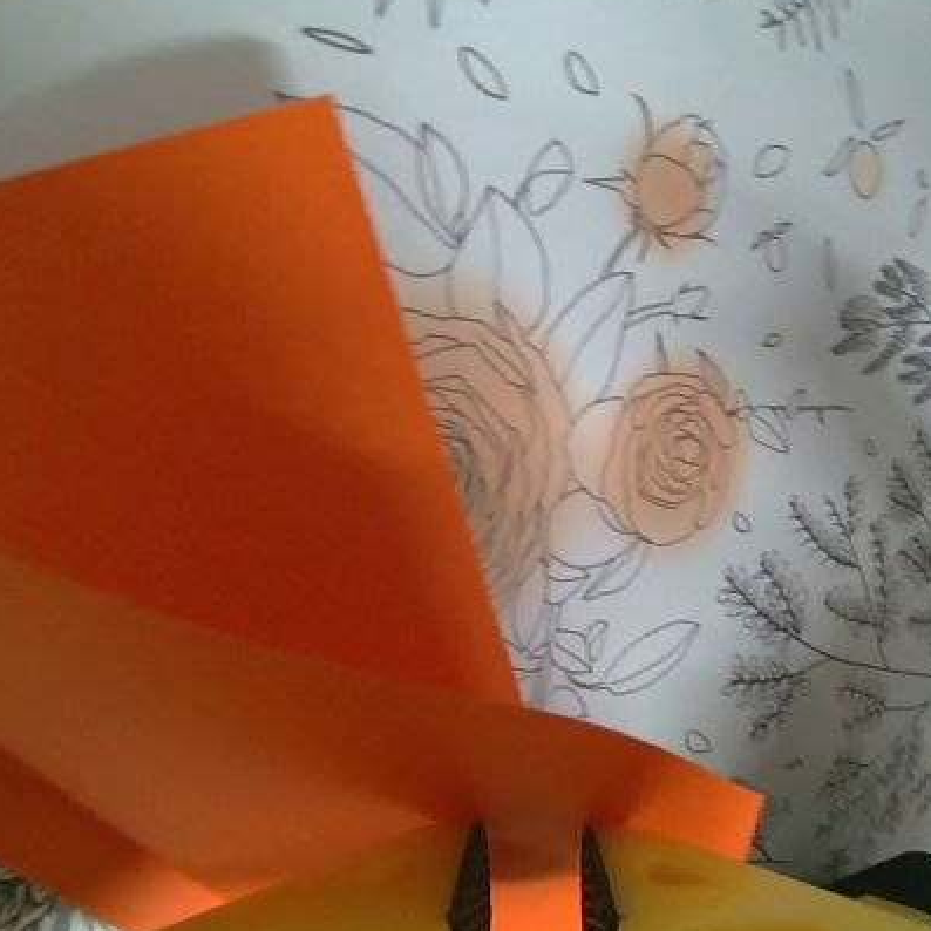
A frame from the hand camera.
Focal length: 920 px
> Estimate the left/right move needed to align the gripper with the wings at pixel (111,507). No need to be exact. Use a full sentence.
To line the gripper up with the wings at pixel (111,507), it needs to move 4 cm left.
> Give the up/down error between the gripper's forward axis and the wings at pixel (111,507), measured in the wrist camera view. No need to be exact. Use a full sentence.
Relative to where the jaws point in the wrist view, the wings at pixel (111,507) are 3 cm up.
